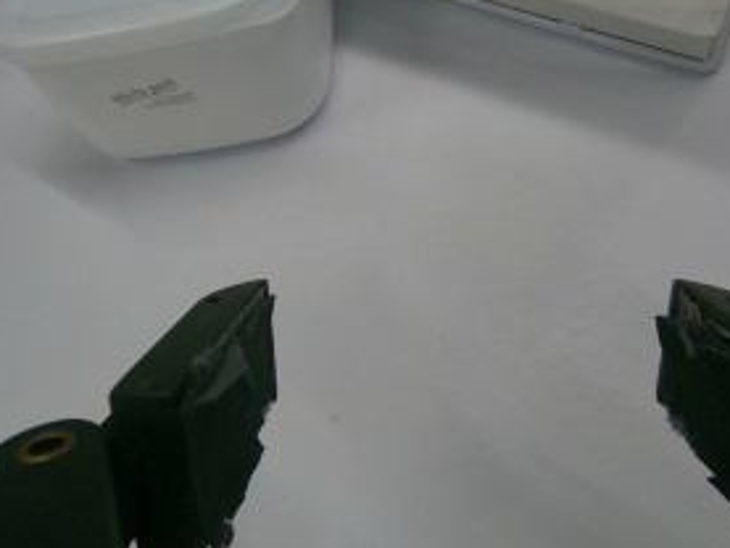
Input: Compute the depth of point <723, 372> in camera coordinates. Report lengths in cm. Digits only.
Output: 7.6
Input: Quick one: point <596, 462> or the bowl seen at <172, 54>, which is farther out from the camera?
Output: bowl seen at <172, 54>
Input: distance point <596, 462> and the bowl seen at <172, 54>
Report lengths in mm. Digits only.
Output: 179
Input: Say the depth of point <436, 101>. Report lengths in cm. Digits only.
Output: 22.8
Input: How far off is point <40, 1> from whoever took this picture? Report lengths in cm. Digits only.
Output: 20.5
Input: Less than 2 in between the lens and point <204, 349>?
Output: no
